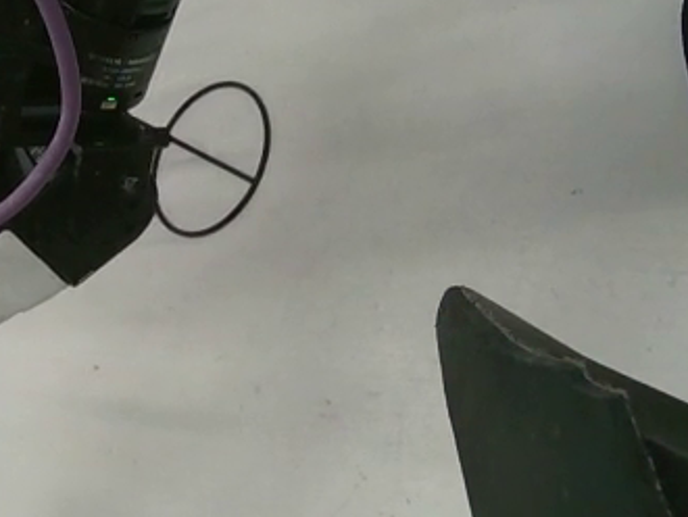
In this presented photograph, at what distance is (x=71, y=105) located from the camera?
31.1cm

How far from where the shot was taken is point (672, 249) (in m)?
0.47

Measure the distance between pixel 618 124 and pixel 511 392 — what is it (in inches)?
16.89

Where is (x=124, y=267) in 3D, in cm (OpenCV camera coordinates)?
(-20.8, 0.9, 75.4)

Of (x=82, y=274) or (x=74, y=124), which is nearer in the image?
(x=74, y=124)

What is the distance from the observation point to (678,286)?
0.47 metres

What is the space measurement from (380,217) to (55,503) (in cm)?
40.7

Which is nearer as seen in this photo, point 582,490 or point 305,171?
point 582,490

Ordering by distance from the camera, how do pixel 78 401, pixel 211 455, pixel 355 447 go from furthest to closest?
1. pixel 78 401
2. pixel 211 455
3. pixel 355 447

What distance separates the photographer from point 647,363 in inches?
18.45

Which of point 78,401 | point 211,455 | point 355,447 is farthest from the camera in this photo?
point 78,401

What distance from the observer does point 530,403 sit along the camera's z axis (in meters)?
0.11

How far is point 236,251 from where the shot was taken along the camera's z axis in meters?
0.67

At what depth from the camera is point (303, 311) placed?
0.61 meters

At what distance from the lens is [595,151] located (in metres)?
0.51

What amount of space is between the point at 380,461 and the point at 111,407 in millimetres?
284

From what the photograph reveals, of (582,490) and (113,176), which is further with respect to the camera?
(113,176)

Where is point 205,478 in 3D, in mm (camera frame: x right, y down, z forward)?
(-108, 169, 631)

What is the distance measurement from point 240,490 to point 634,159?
1.160 ft

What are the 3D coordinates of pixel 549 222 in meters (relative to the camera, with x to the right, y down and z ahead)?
(0.124, -0.023, 0.520)

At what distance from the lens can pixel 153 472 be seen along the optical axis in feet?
2.19

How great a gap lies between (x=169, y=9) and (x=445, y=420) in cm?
31.4
